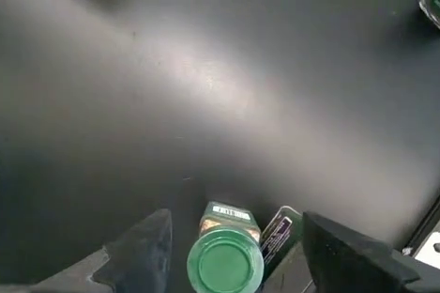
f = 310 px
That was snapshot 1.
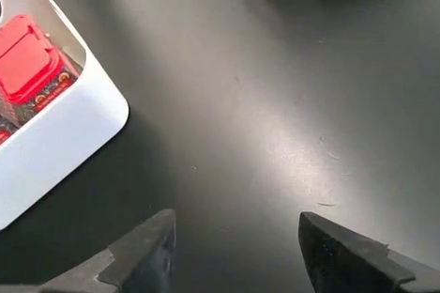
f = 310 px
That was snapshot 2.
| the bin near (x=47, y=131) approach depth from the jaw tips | 11.3cm |
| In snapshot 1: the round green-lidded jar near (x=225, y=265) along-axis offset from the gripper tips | 4.6cm |
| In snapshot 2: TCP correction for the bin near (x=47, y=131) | left: 12.5cm and up: 0.7cm |
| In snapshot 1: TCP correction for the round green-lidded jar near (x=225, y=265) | left: 0.2cm and down: 5.3cm |
